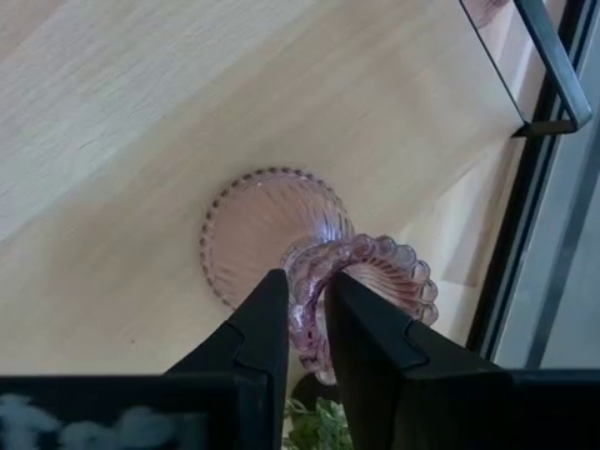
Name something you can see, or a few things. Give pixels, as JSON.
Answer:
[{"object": "pale pink glass holder", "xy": [290, 244]}]

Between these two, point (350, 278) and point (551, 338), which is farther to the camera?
point (551, 338)

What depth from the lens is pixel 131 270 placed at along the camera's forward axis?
6.70 inches

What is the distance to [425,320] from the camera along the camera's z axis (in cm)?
10.8

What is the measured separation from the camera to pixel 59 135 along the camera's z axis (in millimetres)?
154

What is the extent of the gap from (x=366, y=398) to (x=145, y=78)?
0.145 metres

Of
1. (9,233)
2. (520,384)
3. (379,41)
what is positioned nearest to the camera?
(520,384)

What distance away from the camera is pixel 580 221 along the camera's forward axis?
1626 millimetres

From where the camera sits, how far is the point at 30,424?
32mm

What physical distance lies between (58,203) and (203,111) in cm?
7.0

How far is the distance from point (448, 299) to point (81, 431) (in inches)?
15.85

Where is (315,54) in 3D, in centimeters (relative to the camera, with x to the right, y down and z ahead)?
(0.7, -7.5, 17.8)

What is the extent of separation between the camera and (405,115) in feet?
0.646

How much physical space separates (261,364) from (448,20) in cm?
19.7

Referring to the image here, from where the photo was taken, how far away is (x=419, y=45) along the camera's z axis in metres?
0.194

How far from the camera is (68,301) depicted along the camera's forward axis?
0.538 ft

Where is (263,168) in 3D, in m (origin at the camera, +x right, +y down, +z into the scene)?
(-0.017, -0.025, 0.179)

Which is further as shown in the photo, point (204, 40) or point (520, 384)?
point (204, 40)
